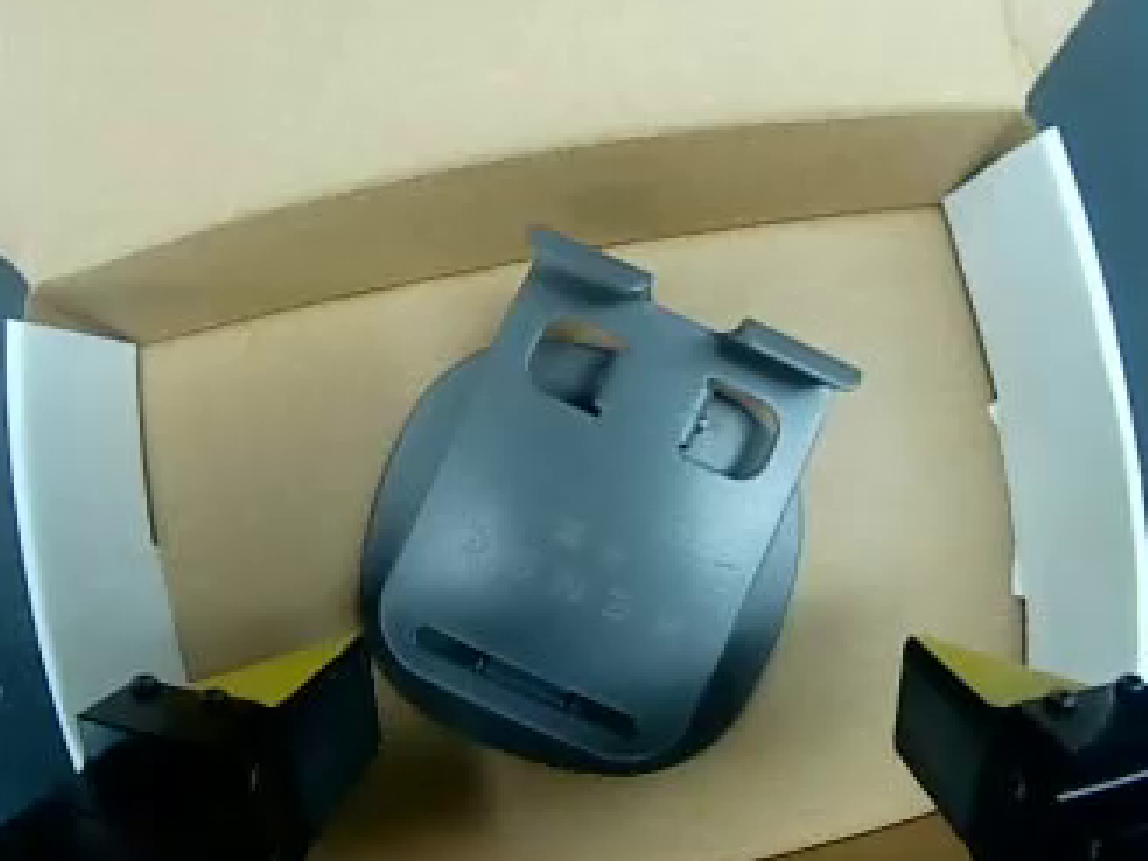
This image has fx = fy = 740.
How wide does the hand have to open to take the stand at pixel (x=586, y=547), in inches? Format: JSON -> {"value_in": 3.4}
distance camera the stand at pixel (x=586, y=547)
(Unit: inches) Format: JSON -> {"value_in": 5.2}
